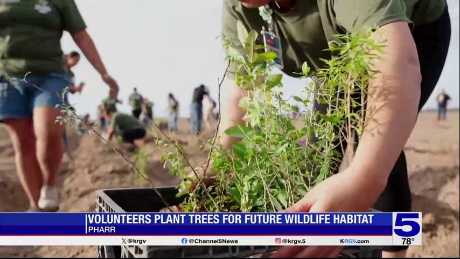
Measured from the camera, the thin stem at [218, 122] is 2.00m away.
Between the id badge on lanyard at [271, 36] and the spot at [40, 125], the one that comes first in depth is the id badge on lanyard at [271, 36].
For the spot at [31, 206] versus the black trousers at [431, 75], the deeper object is the spot at [31, 206].
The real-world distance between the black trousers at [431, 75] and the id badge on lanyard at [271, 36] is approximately 0.54m.
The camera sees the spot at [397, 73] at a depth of 1.75m.
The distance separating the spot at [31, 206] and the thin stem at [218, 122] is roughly 1.12m.
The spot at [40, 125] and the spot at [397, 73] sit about 1.41m from each other.
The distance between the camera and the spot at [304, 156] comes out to 1.97m.
